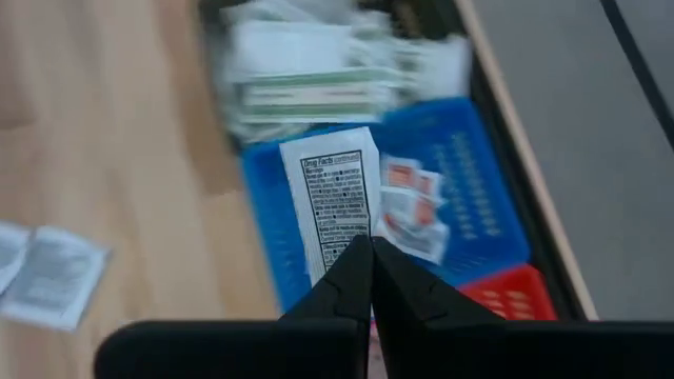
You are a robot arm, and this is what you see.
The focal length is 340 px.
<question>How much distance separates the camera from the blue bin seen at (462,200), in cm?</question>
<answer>Estimated at 25.3 centimeters.</answer>
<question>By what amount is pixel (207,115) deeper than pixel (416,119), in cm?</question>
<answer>That's about 3.5 centimeters.</answer>
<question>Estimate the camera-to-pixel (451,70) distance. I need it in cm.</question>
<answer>Close to 22.4 centimeters.</answer>
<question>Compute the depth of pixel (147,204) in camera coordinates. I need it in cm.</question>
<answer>The camera is 24.2 centimeters from pixel (147,204).</answer>
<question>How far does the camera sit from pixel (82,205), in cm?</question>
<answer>Estimated at 23.6 centimeters.</answer>
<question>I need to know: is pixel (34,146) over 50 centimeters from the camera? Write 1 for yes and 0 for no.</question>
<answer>0</answer>
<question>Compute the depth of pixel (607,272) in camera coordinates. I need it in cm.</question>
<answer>I'd say 120.7 centimeters.</answer>
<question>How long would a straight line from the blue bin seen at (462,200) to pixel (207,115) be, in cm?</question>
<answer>Straight line: 20.1 centimeters.</answer>
